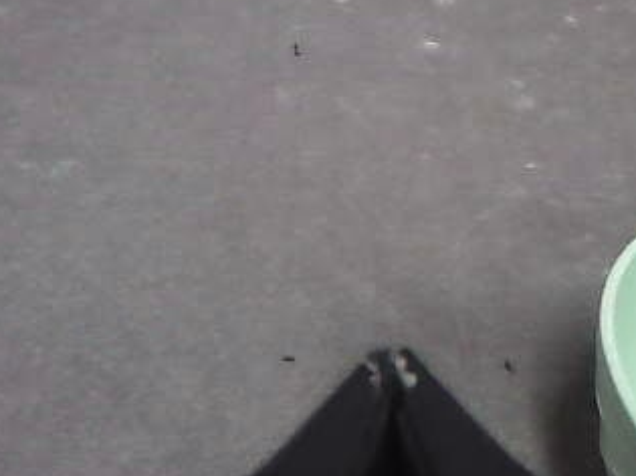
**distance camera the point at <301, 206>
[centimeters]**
38.5

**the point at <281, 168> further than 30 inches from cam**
no

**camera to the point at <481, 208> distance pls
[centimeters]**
38.5

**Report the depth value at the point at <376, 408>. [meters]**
0.110

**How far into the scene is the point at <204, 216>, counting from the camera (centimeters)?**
37.6

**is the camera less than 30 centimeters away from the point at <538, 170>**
no

